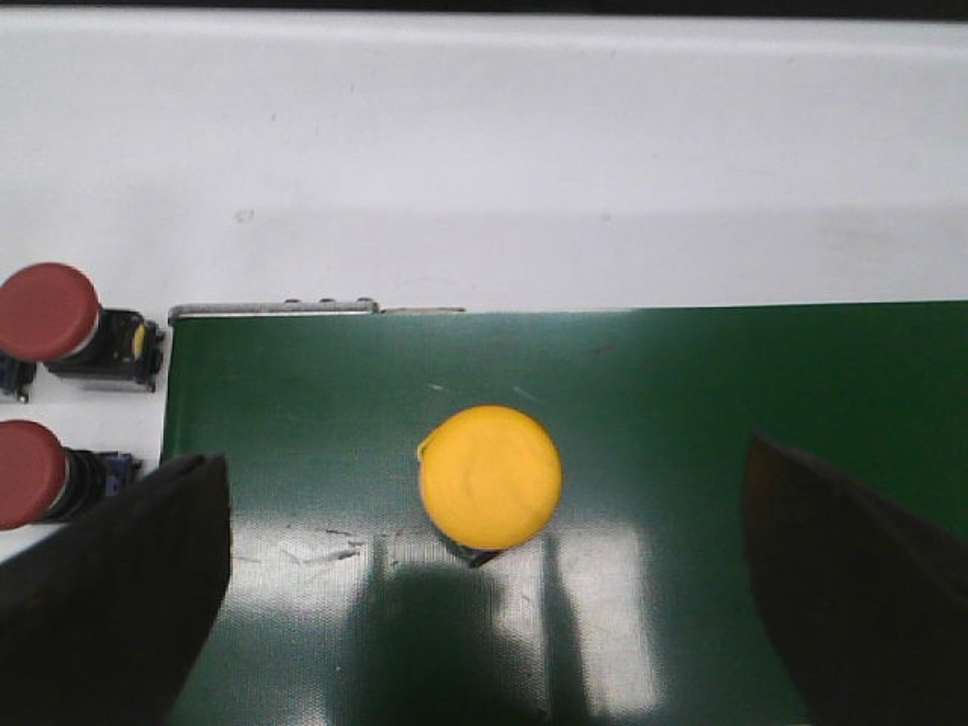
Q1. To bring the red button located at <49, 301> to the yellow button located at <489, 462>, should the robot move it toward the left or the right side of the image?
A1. right

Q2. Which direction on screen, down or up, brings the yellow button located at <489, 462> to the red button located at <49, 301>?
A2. up

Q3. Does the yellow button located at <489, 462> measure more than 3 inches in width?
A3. no

